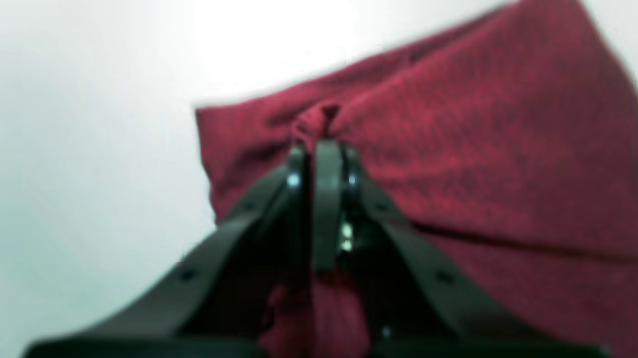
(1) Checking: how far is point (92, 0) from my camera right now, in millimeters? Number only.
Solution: 153
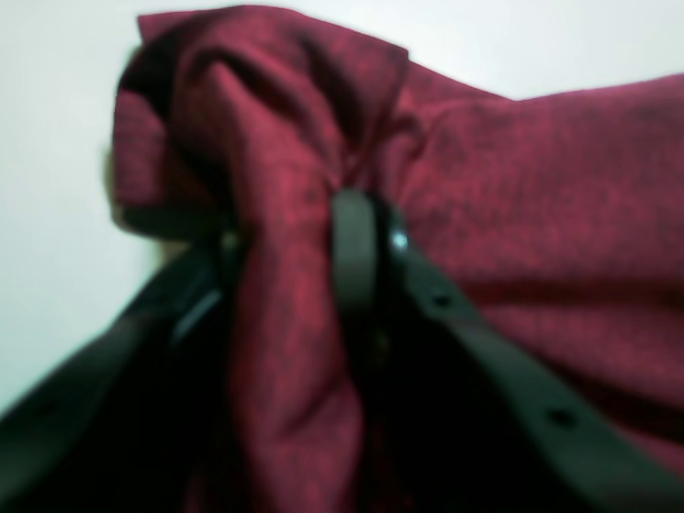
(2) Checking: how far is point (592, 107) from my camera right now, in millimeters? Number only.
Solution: 136
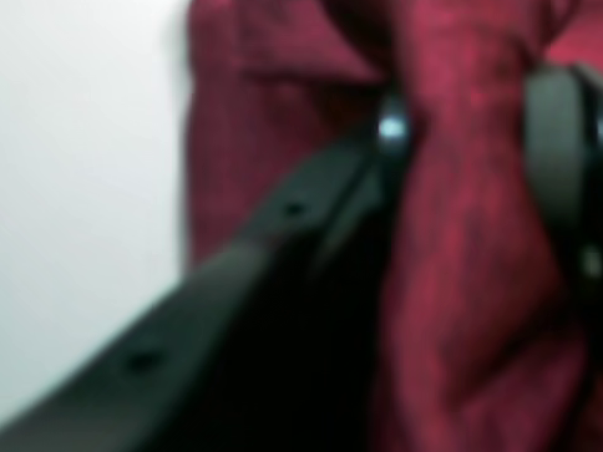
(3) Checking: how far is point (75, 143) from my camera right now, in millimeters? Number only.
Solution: 219
